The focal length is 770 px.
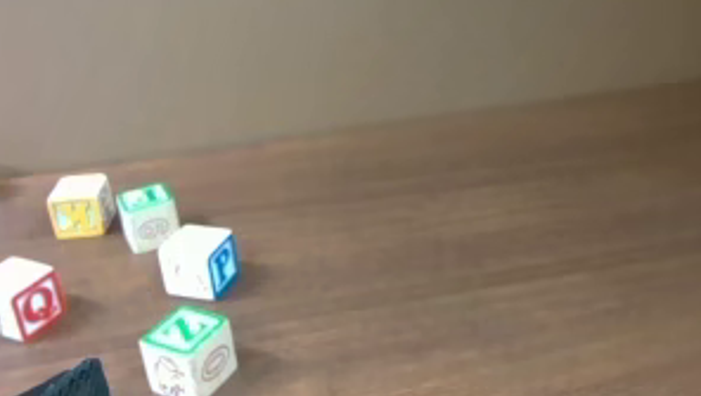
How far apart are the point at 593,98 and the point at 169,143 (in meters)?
0.358

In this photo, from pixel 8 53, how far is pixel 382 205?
28.7 centimetres

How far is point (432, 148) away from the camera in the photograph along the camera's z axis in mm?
595

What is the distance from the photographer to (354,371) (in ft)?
1.266

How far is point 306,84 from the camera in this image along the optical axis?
625 millimetres

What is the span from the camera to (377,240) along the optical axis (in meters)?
0.488

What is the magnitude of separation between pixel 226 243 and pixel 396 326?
0.108 m

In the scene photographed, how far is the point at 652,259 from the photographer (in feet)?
1.439

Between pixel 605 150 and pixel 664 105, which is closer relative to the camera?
pixel 605 150

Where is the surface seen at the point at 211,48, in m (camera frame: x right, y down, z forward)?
(-0.102, -0.114, 0.601)

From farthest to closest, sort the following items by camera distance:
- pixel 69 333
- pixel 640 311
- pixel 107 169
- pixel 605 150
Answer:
pixel 107 169 > pixel 605 150 > pixel 69 333 > pixel 640 311

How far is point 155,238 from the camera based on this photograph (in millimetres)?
503

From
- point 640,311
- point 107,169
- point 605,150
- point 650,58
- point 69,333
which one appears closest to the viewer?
point 640,311

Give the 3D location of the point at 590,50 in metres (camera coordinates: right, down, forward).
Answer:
(0.214, -0.130, 0.654)

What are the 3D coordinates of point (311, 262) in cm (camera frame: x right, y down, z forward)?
(-2.1, 3.7, 47.4)

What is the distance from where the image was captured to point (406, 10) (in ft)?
2.002

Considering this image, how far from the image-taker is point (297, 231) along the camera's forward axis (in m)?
0.506

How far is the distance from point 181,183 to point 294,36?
0.140m

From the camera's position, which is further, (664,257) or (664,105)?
(664,105)

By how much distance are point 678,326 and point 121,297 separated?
30.6 centimetres

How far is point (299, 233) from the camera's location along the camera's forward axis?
0.503m

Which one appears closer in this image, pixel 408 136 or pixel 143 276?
pixel 143 276

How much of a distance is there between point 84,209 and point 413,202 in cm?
20.8
